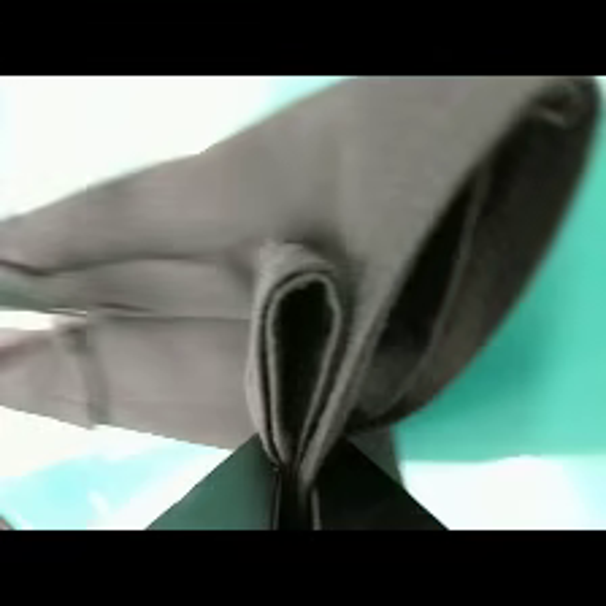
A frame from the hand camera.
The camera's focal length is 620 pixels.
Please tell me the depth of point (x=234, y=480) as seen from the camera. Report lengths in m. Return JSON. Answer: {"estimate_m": 0.124}
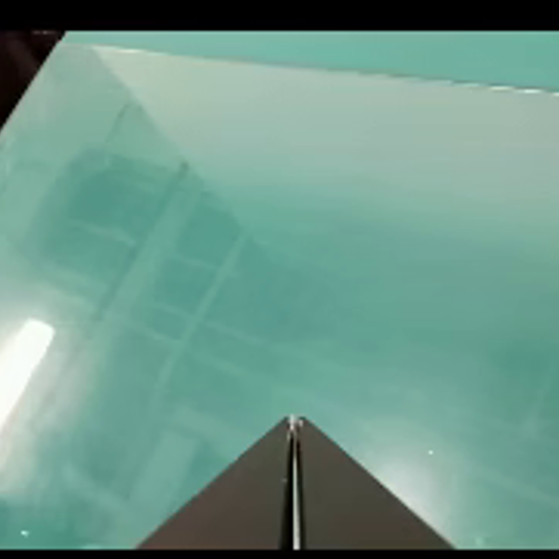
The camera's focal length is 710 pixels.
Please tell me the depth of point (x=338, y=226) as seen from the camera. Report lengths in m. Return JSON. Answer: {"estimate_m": 0.587}
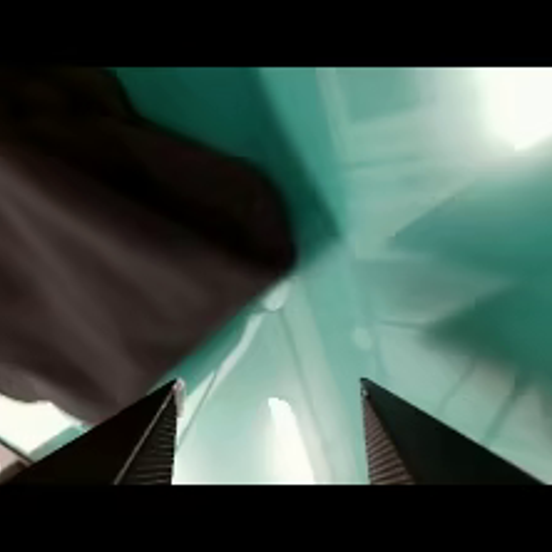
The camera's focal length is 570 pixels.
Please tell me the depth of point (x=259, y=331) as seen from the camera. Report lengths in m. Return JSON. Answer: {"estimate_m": 0.187}
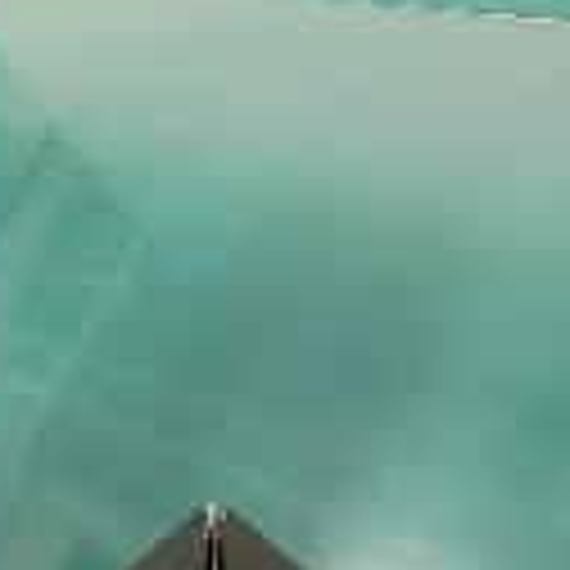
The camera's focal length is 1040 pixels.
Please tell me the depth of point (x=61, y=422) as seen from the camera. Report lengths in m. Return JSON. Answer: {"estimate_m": 0.567}
